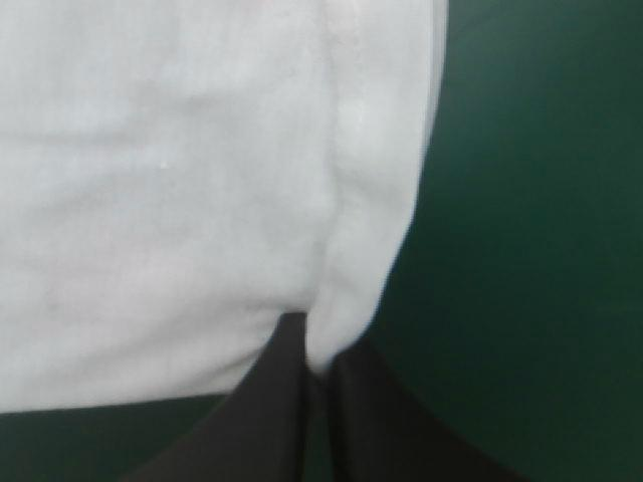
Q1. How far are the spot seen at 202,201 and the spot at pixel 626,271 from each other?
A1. Approx. 9.4cm

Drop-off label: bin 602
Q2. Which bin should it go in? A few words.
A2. Bin 602

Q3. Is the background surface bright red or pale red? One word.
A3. Green

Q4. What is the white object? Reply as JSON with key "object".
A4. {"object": "cloth"}

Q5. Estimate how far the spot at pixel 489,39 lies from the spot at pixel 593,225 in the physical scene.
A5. Approx. 4.6cm

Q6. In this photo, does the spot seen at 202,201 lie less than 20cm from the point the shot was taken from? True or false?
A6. True

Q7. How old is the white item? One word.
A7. Unknown

